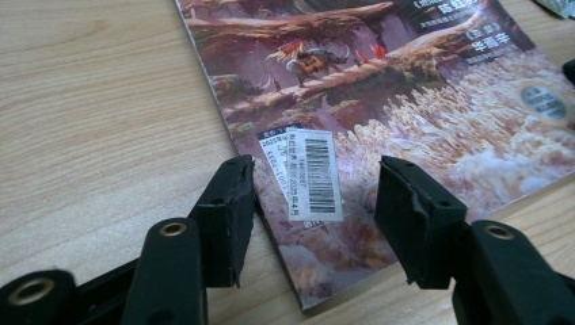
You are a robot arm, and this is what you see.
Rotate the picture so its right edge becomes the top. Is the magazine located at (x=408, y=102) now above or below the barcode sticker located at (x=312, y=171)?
Above.
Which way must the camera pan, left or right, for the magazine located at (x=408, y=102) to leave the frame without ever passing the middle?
Left.
